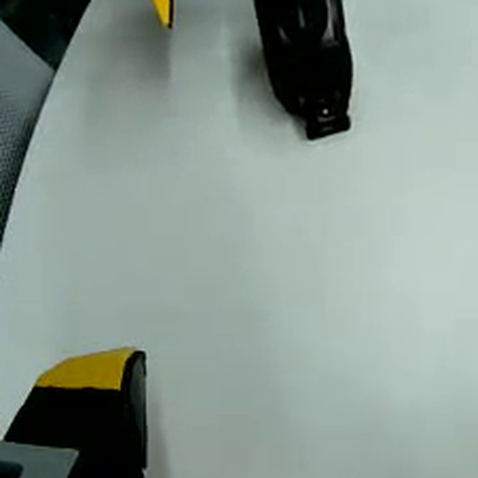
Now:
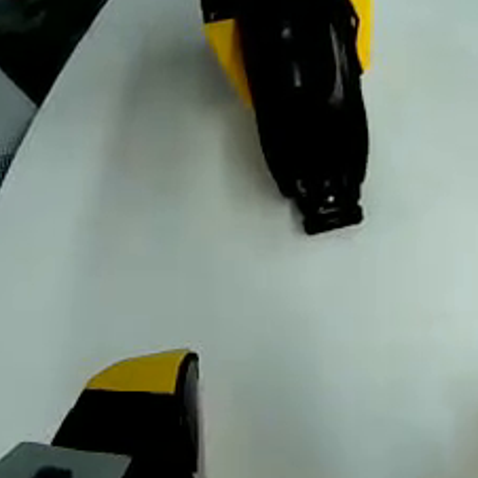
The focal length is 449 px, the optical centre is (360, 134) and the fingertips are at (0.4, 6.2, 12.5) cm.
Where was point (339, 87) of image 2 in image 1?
[330, 28]
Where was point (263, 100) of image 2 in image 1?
[274, 40]
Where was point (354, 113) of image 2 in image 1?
[343, 47]
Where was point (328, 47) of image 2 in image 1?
out of view
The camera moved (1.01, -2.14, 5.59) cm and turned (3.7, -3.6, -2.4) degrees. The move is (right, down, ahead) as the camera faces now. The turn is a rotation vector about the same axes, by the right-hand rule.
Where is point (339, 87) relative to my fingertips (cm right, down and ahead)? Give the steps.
In image 1: (330, 28)
Lens distortion: too large to triangulate
Depth ≈ 16.9 cm
Right of the camera = (x - centre x) * depth / focal length = (339 - 360) * 16.9 / 449 = -0.8 cm
Down from the camera = (y - centre y) * depth / focal length = (87 - 134) * 16.9 / 449 = -1.8 cm
Offset = (right, down, depth) - fingertips = (-0.8, -1.8, 16.9) - (0.4, 6.2, 12.5) = (-1.2, -8.0, 4.4) cm
Between the fingers? no
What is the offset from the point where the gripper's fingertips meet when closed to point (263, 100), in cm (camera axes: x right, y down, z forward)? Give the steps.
In image 1: (274, 40)
Lens distortion: small
With the camera's turn undone = (274, 40) rotated by (-3.7, 3.6, 2.4) degrees = (307, 68)
Shift in x = 307 - 263 = 44 px
Pixels from centre = 307 - 360 = -53 px
Depth = (focal length * move right - pixels from centre * move ahead) / shift = (449 * 1.01 - (-53) * 5.59) / 44 = (453.49 - (-296.27)) / 44 = 749.76 / 44 = 17.0 cm
Right of the camera = (x - centre x) * depth / focal length = (263 - 360) * 17.0 / 449 = -3.7 cm
Down from the camera = (y - centre y) * depth / focal length = (100 - 134) * 17.0 / 449 = -1.3 cm
Offset = (right, down, depth) - fingertips = (-3.7, -1.3, 17.0) - (0.4, 6.2, 12.5) = (-4.1, -7.5, 4.5) cm
Between the fingers? no
